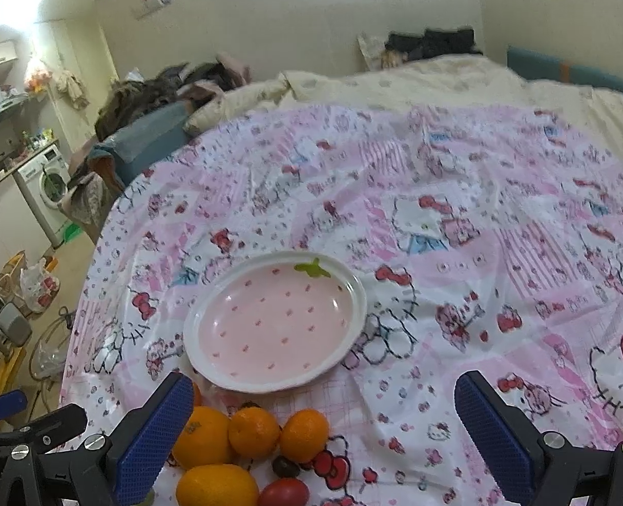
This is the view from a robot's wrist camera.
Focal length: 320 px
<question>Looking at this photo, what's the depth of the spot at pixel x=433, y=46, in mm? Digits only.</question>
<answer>1212</answer>
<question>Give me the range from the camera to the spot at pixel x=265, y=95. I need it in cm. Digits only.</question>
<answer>97.9</answer>
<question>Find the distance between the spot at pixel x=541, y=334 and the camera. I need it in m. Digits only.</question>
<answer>0.240</answer>
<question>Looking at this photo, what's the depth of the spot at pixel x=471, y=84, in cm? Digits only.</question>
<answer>94.8</answer>
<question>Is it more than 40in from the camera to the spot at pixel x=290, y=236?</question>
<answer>no</answer>
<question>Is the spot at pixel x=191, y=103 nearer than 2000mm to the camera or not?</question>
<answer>yes</answer>
